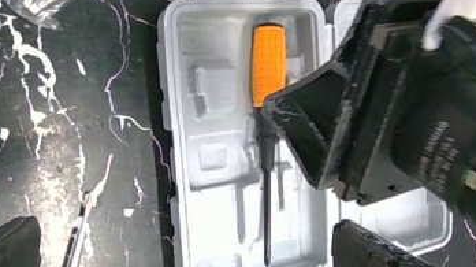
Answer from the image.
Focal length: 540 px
Tell me the along-axis distance from the gripper's tips to the grey plastic case near [204, 48]. Give it in inches. Use a full sentence.
Along the gripper's pointing direction, the grey plastic case near [204, 48] lies ahead of the fingertips by 7.9 in.

Must the jaws be moved left so they line up with the grey plastic case near [204, 48]?
no

How far are you from the screwdriver near [267, 44]? Measure from the fingertips. Give it in inches. Use a full sentence.
Right now, the screwdriver near [267, 44] is 9.0 in from the gripper tips.

